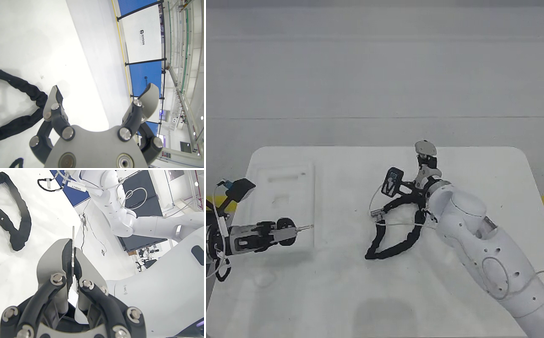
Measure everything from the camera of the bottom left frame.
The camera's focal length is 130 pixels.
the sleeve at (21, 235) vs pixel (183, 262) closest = the sleeve at (21, 235)
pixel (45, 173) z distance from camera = 61.9 centimeters
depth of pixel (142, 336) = 6.9 centimeters
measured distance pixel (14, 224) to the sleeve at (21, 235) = 5.7 centimeters
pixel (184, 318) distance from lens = 37.9 centimeters
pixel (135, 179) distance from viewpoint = 299.5 centimeters
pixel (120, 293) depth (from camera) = 45.5 centimeters
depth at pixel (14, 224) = 34.1 centimeters
